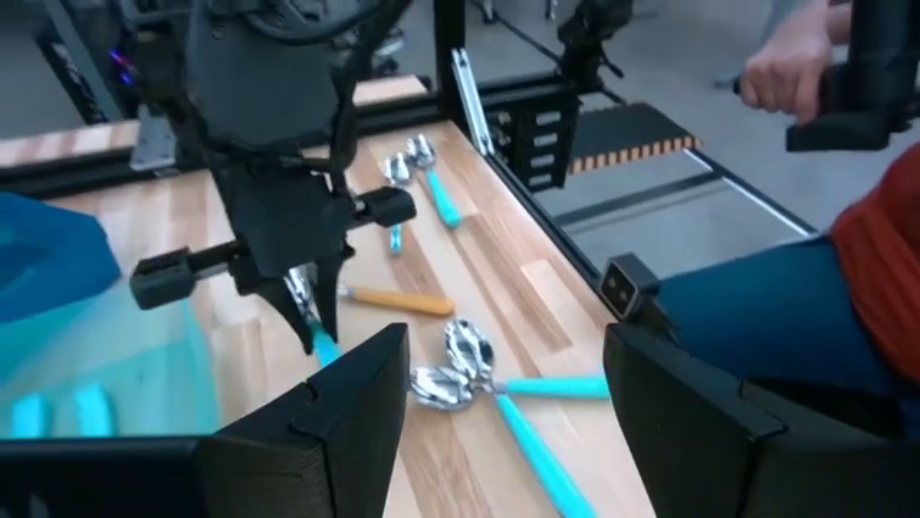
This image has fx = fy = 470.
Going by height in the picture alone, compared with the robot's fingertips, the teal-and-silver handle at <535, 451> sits lower.
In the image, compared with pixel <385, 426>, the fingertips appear higher.
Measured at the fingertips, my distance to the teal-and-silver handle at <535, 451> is 26.9 centimetres.
